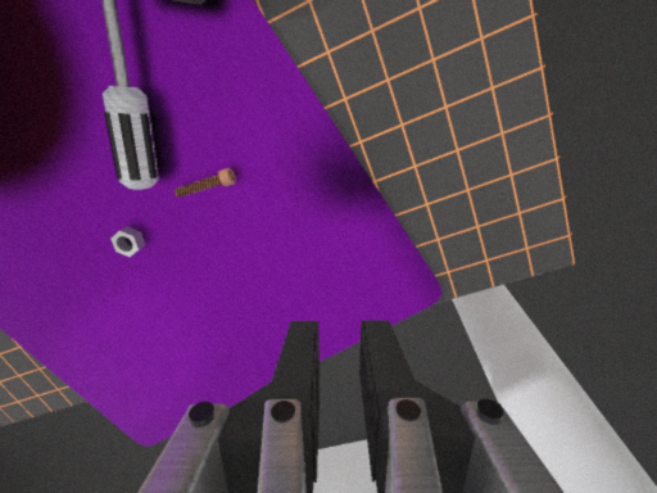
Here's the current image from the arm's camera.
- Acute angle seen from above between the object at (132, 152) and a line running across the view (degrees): 87
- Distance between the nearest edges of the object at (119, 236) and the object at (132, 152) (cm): 2.7
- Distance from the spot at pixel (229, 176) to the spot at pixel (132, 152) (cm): 4.1
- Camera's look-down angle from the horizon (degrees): 66
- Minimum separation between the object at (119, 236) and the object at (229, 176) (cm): 3.4
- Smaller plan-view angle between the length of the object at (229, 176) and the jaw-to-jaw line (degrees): 17
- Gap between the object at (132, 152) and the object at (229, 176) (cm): 0.8
